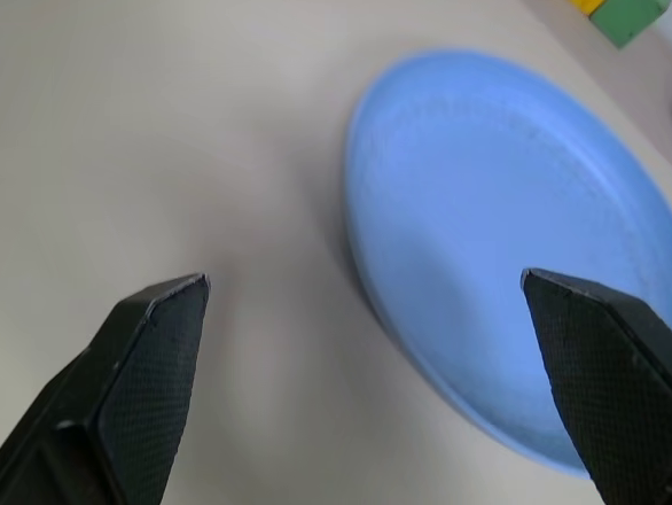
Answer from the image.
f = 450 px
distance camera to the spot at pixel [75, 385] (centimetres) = 5.9
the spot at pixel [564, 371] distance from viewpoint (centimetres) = 8.6
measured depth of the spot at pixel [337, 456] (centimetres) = 13.6
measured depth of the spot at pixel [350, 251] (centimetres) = 17.2
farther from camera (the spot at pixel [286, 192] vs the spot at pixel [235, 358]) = spot at pixel [286, 192]
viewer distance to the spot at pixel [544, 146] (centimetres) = 26.0
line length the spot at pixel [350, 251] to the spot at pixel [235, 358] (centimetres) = 6.1
